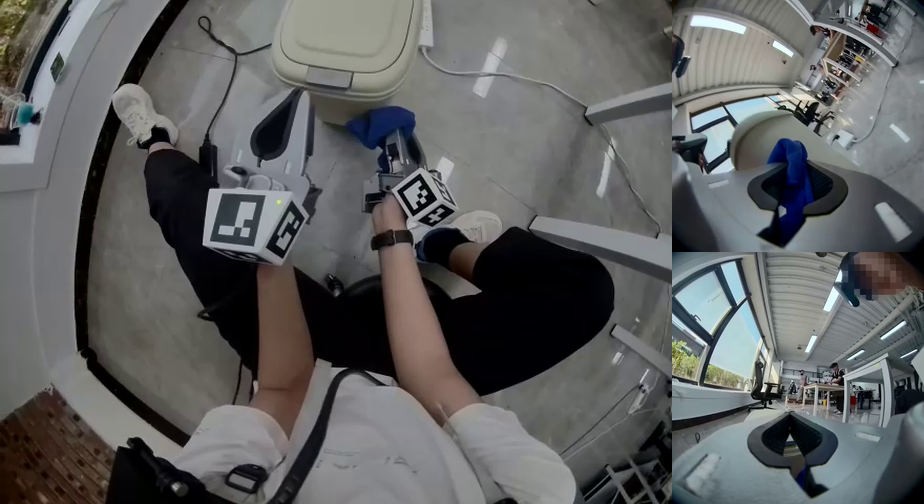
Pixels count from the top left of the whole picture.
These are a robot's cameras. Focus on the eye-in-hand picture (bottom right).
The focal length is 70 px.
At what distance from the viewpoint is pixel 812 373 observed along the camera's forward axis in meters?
4.96

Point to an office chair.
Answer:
[761, 390]

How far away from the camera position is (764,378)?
300.9cm

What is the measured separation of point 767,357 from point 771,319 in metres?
1.73

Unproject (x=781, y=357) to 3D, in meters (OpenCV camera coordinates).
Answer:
(-1.015, -1.315, 4.478)

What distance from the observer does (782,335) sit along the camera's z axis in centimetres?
284.3

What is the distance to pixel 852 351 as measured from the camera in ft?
10.88

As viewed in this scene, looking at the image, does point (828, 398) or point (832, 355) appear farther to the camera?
point (832, 355)

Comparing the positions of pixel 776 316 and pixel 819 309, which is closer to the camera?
pixel 819 309

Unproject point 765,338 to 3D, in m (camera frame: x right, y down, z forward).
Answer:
(-1.284, -1.627, 2.641)

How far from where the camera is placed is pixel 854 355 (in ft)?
10.38

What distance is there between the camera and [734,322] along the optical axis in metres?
0.96

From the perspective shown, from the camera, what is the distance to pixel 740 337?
128.5cm

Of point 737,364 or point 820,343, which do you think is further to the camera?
point 820,343

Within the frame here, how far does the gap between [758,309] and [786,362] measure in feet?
11.72

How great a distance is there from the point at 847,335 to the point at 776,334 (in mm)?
2970

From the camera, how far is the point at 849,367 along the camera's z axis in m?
4.92

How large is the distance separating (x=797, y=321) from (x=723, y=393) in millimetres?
2755
